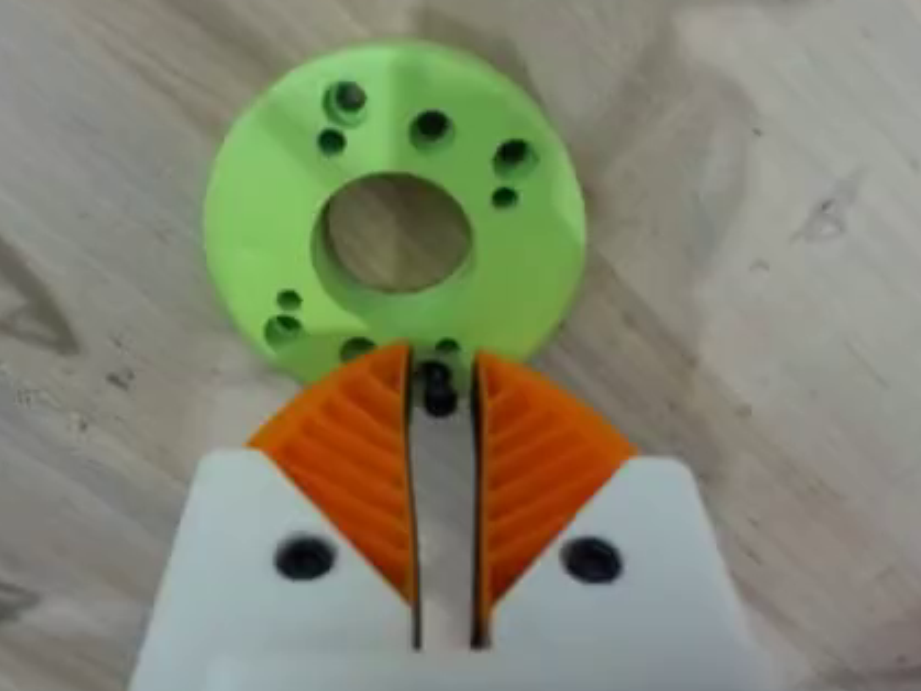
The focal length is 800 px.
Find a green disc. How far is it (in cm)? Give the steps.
Position in the image: (396, 106)
Edges: (205, 212), (583, 212)
Span in the image = 583 − 205 = 378 px
Real span ≈ 8.7 cm
Depth = focal length × real span ÷ span in the image = 800 × 8.7 ÷ 378 = 18.4 cm
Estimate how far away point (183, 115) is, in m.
0.190
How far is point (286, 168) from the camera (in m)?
0.182
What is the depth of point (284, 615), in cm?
13.0
